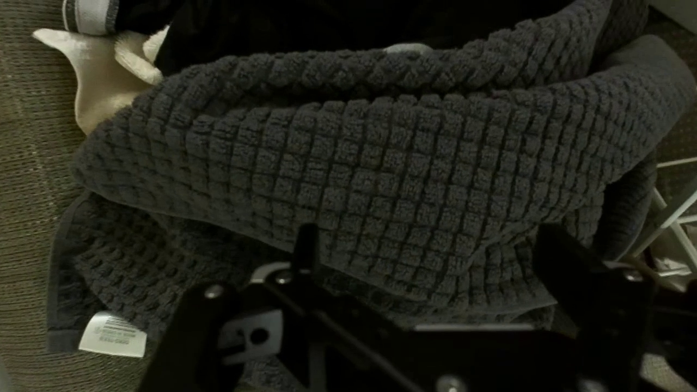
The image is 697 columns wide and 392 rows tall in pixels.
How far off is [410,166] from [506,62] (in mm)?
77

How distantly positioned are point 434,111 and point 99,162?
0.683 ft

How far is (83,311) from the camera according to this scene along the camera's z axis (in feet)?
0.999

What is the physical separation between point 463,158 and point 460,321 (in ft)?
0.437

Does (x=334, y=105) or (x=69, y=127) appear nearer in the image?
(x=334, y=105)

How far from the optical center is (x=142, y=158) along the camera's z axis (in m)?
0.236

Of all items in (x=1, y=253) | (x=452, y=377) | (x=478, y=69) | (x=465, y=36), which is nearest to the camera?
(x=452, y=377)

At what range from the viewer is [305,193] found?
216mm

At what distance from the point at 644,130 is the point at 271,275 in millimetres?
226

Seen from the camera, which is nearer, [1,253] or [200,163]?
[200,163]

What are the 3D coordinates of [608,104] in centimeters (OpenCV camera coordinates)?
(13.5, -4.9, 21.0)

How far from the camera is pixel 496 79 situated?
0.217 metres

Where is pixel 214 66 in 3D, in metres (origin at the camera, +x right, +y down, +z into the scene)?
(-0.074, -0.071, 0.217)

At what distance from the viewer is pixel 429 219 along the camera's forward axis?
0.218m

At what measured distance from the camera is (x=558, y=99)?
0.207m

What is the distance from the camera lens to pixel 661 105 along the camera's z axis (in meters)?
0.227

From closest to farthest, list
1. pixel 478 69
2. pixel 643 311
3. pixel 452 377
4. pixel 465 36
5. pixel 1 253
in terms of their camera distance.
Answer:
pixel 452 377 → pixel 643 311 → pixel 478 69 → pixel 465 36 → pixel 1 253

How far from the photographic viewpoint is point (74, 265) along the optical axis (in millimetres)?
308

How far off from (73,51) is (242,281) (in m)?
0.217

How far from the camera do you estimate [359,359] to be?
8.1 centimetres

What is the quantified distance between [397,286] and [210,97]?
0.499 ft

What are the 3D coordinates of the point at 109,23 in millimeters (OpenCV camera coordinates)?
(-189, -135, 312)
